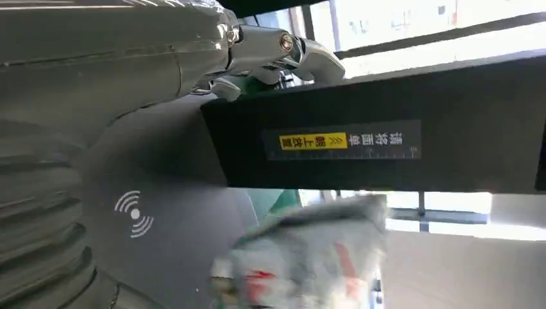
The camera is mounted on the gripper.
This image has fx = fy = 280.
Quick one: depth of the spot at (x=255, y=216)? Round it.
47 centimeters
